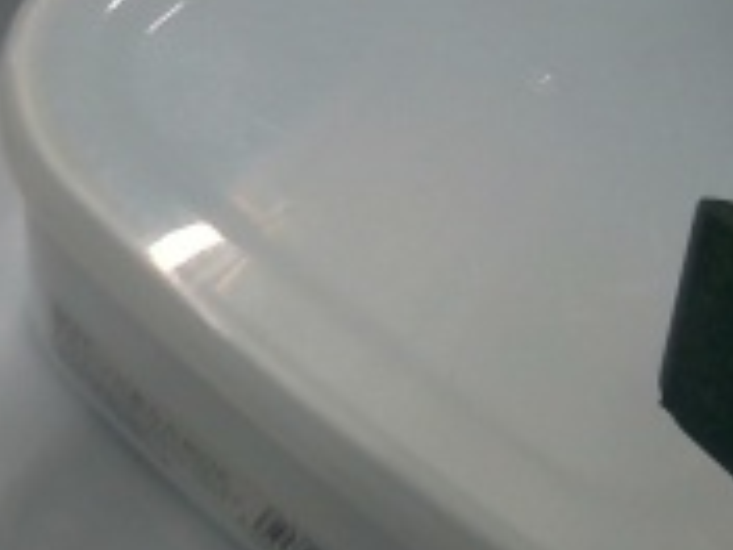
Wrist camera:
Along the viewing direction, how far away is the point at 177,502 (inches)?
5.8 in
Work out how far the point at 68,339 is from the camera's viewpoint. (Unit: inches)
5.8 in
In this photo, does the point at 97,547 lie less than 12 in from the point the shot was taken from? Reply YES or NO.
YES
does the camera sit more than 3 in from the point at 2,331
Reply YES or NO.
YES
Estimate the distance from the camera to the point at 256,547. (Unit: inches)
5.7 in
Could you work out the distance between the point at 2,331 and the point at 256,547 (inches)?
2.2 in
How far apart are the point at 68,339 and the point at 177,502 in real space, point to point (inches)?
1.3 in
